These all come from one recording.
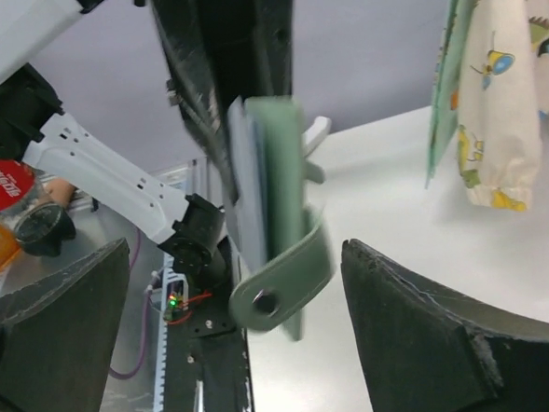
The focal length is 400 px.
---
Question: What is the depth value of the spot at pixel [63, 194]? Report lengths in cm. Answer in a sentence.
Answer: From where the picture was taken, the spot at pixel [63, 194] is about 82.4 cm away.

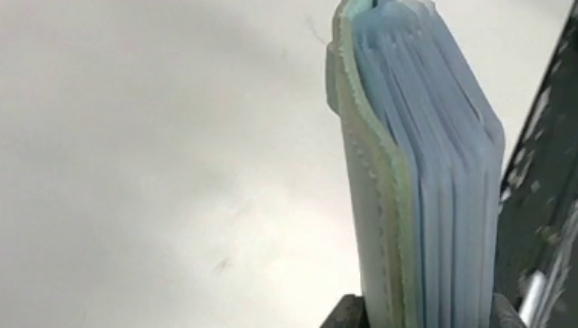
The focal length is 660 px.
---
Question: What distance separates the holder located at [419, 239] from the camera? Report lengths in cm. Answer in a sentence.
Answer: Relative to the camera, the holder located at [419, 239] sits at a depth of 9.4 cm.

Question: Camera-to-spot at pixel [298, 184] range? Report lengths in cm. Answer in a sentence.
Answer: From the lens, the spot at pixel [298, 184] is about 41.0 cm away.

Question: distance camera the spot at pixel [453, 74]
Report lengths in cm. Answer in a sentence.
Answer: The spot at pixel [453, 74] has a depth from the camera of 10.3 cm.

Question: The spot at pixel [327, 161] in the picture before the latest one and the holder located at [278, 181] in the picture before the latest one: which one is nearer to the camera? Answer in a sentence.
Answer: Looking at the spot at pixel [327, 161] in the picture before the latest one and the holder located at [278, 181] in the picture before the latest one, the camera sits closer to the holder located at [278, 181] in the picture before the latest one.

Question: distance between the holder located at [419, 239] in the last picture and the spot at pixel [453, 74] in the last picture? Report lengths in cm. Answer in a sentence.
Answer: The straight-line distance between the holder located at [419, 239] in the last picture and the spot at pixel [453, 74] in the last picture is 2.8 cm.

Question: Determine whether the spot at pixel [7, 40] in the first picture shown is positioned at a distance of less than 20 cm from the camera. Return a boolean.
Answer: False

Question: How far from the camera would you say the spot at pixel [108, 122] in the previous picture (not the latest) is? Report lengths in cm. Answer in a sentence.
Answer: The depth of the spot at pixel [108, 122] in the previous picture (not the latest) is 76.7 cm.

